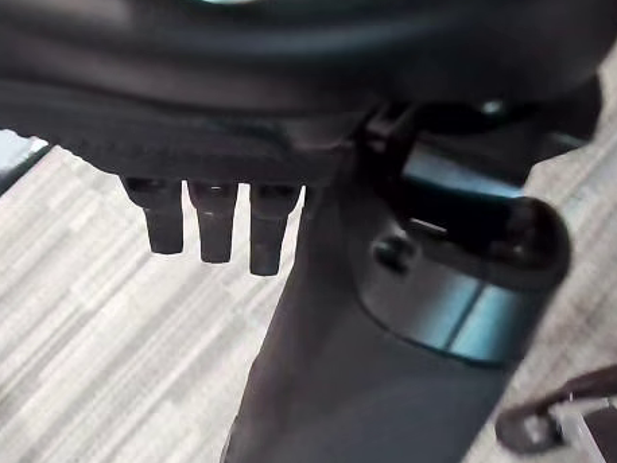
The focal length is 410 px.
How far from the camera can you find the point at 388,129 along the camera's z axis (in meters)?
0.068

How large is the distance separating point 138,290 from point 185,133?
77.7 centimetres

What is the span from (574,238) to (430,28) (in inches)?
27.13

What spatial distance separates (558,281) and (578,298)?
616 mm

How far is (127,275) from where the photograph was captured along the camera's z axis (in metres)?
0.784

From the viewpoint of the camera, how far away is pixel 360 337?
7.6cm

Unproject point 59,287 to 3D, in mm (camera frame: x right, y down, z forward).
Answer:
(-534, 119, 810)

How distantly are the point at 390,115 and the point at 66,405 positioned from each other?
32.53 inches

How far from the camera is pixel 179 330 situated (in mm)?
696

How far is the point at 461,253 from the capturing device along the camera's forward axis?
6.6 centimetres

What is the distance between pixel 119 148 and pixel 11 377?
911mm

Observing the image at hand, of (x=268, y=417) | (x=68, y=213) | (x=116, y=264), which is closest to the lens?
(x=268, y=417)

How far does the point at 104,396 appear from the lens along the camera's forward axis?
0.662m

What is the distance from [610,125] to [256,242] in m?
0.761

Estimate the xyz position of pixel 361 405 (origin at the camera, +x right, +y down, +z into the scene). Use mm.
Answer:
(11, 35, 79)

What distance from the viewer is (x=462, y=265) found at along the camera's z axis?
0.066 metres

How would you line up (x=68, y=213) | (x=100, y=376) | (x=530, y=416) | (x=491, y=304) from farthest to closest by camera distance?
(x=68, y=213) → (x=100, y=376) → (x=530, y=416) → (x=491, y=304)

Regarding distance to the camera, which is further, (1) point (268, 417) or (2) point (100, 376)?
(2) point (100, 376)

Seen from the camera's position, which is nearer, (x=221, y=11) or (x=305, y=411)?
(x=221, y=11)

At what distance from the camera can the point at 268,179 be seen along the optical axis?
3.54 inches

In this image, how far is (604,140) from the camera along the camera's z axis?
0.696 m

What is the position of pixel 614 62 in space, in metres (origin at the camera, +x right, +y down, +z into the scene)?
(0.512, -0.280, 0.765)

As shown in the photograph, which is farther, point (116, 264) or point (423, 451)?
point (116, 264)
